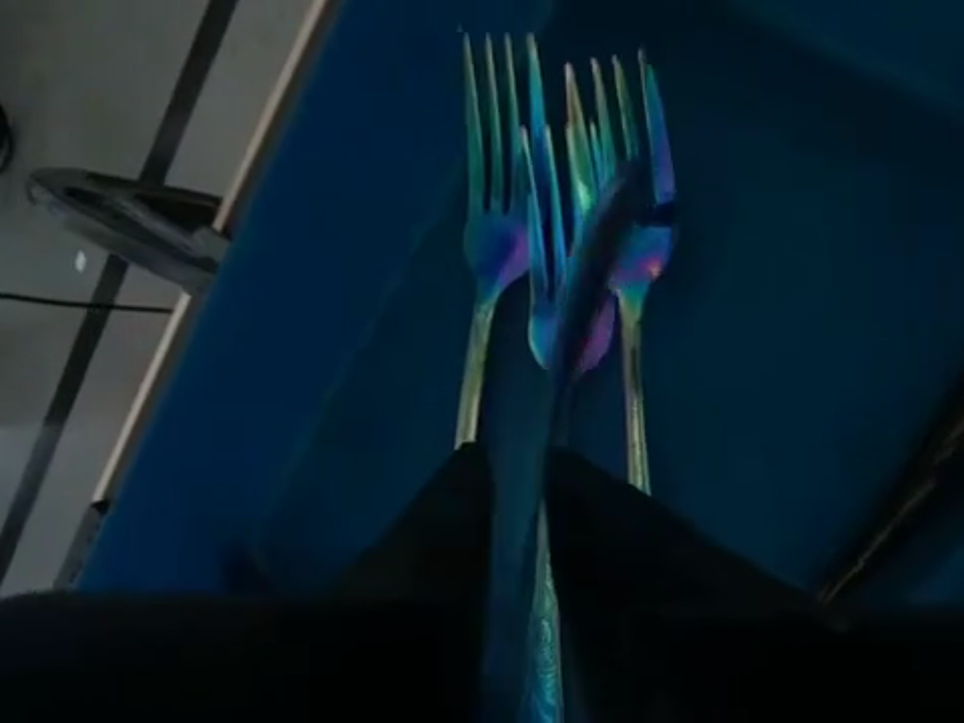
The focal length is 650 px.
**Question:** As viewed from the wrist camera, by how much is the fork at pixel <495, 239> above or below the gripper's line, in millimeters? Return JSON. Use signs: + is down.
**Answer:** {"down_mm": -27}

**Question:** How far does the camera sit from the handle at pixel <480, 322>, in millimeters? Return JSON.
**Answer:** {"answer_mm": 196}

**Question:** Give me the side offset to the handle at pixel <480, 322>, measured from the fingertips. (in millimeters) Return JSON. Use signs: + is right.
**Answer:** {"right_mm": -8}

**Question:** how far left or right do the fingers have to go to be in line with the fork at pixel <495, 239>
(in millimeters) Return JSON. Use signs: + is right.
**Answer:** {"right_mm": -5}

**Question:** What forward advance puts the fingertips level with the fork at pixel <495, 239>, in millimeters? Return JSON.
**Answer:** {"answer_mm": 88}

